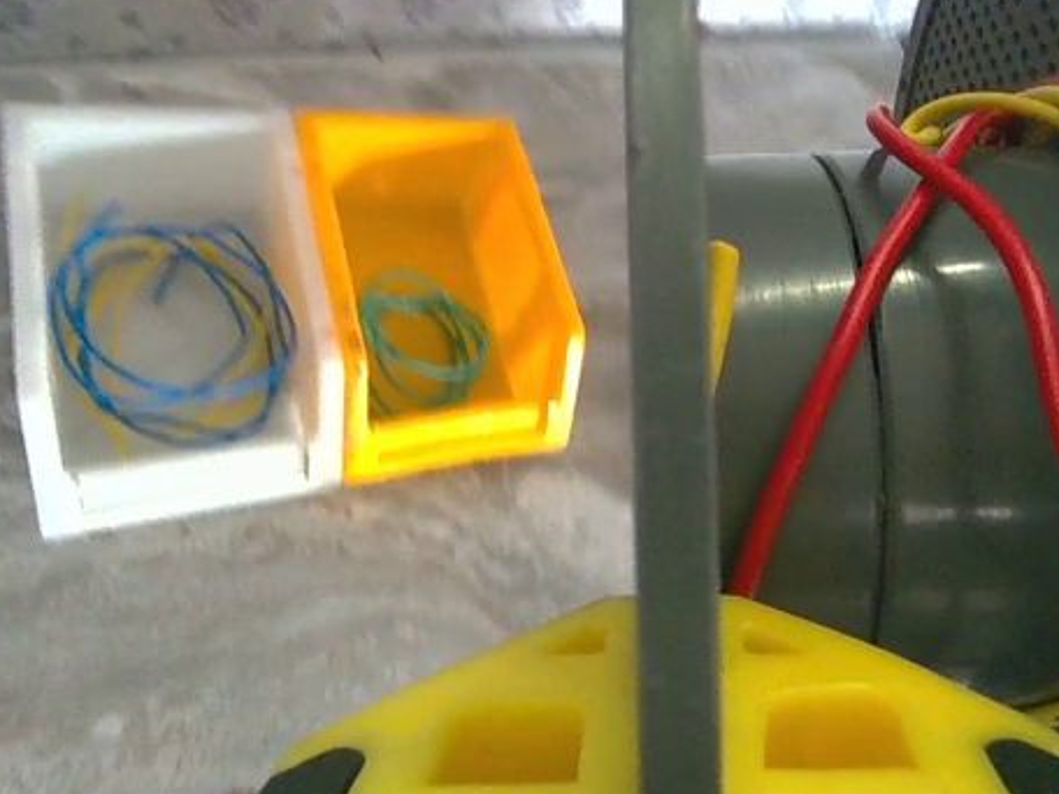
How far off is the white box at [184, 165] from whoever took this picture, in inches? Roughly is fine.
18 inches
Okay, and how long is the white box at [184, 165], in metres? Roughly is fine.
0.19 metres
